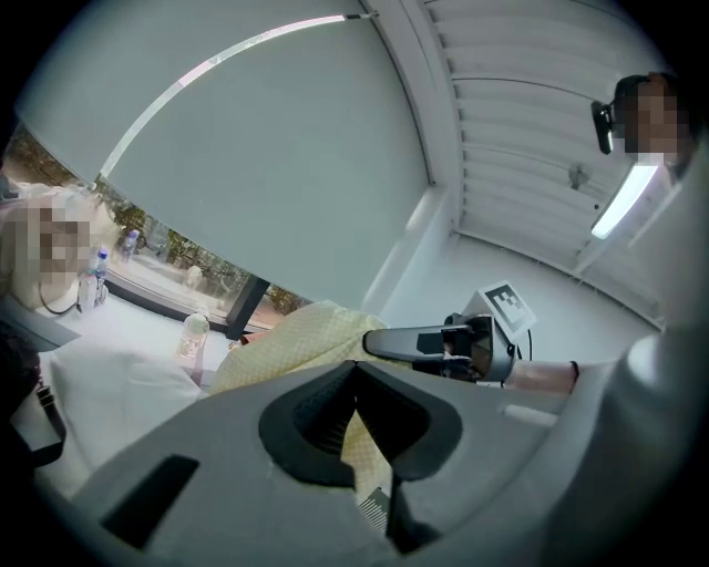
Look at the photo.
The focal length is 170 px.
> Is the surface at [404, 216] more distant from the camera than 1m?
Yes.
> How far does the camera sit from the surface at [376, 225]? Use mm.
It's 1306mm away.
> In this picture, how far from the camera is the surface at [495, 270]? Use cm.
It's roughly 200.4cm from the lens.
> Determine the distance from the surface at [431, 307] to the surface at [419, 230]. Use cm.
approx 117.4cm
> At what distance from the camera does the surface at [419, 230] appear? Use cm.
The surface at [419, 230] sits about 162.6cm away.
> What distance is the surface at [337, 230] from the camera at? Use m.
It's roughly 1.030m from the lens.
